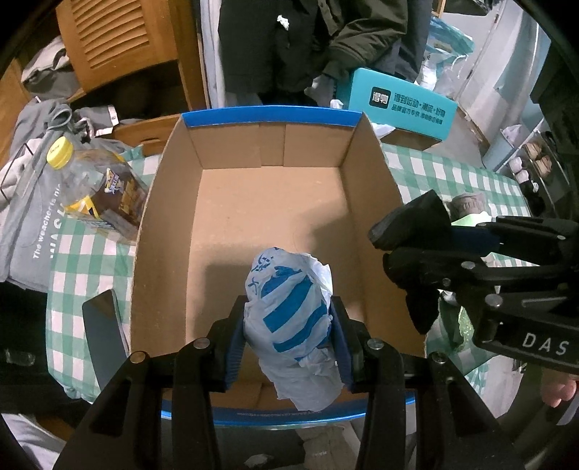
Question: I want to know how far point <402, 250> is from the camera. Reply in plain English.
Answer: Point <402, 250> has a depth from the camera of 4.5 in.

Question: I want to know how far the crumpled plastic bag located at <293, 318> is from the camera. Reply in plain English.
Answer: The crumpled plastic bag located at <293, 318> has a depth from the camera of 3.3 in.

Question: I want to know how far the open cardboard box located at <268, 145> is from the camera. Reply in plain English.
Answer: The open cardboard box located at <268, 145> has a depth from the camera of 11.0 in.

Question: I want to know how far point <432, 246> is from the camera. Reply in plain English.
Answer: Point <432, 246> has a depth from the camera of 4.4 in.

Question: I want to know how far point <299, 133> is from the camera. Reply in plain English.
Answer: Point <299, 133> has a depth from the camera of 10.3 in.

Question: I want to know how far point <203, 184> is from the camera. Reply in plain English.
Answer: Point <203, 184> has a depth from the camera of 12.0 in.

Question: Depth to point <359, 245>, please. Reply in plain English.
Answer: The scene depth at point <359, 245> is 10.8 in.

